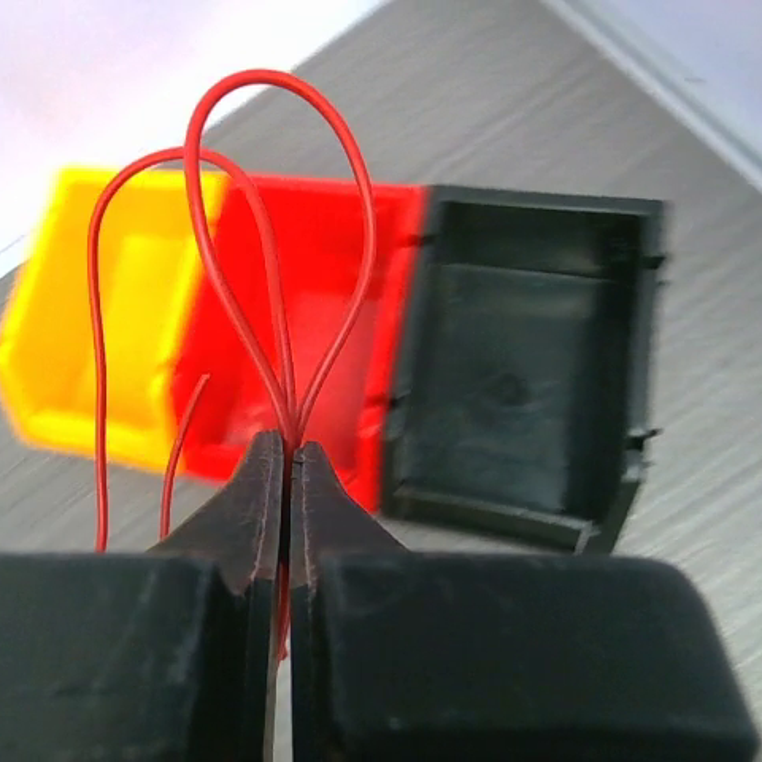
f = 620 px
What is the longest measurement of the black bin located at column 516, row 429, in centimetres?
18.0 cm

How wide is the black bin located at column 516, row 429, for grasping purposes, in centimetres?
11.6 cm

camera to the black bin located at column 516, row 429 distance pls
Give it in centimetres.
36.7 cm

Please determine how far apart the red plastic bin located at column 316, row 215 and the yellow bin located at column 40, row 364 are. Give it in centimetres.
20.0 cm

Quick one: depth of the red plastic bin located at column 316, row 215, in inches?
15.2 in

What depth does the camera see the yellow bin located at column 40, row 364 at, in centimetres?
39.9 cm

